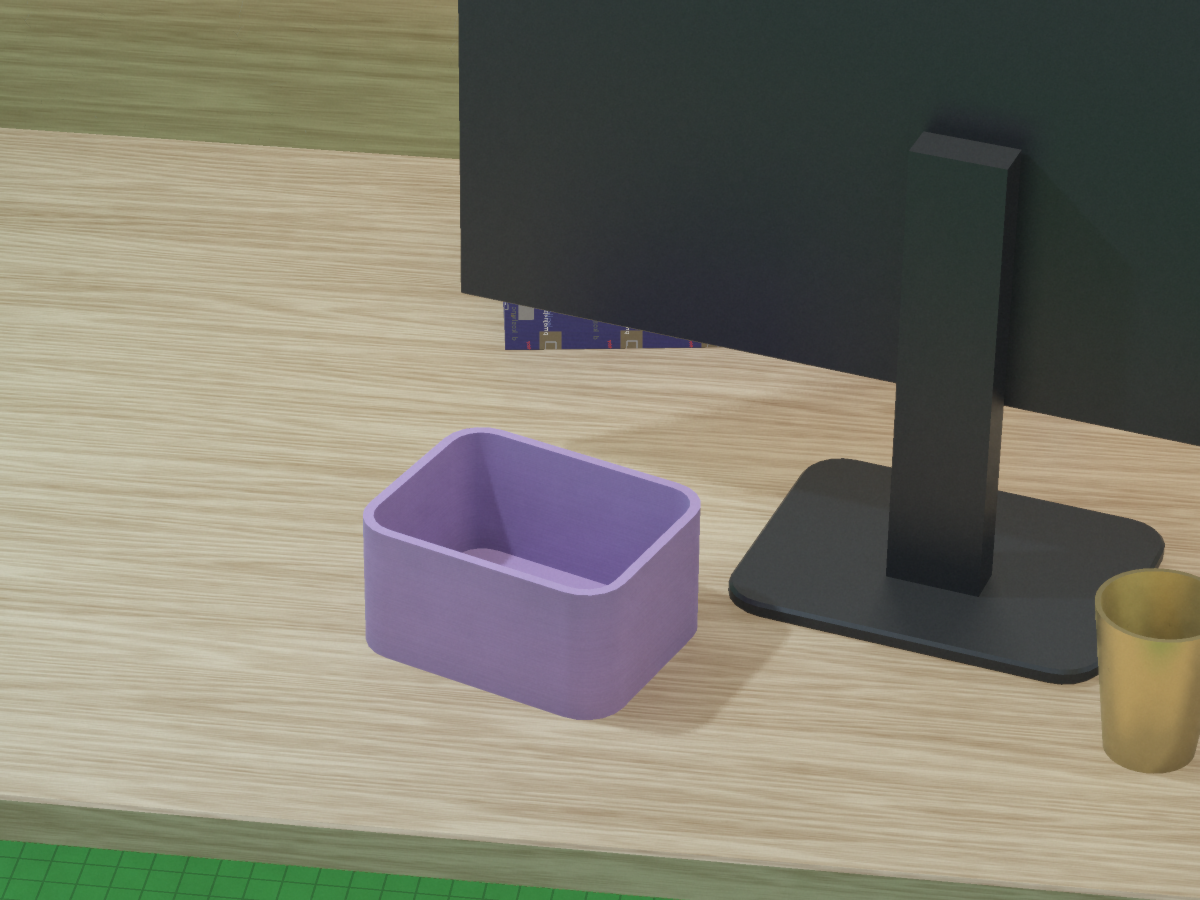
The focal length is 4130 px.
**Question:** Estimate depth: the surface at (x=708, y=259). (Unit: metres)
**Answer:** 2.31 m.

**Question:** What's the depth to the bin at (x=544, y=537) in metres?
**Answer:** 2.35 m.

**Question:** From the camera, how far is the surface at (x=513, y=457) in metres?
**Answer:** 2.33 m.

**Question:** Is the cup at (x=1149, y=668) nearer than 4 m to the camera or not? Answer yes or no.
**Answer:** Yes.

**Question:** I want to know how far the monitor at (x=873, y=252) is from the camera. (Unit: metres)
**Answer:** 2.27 m.

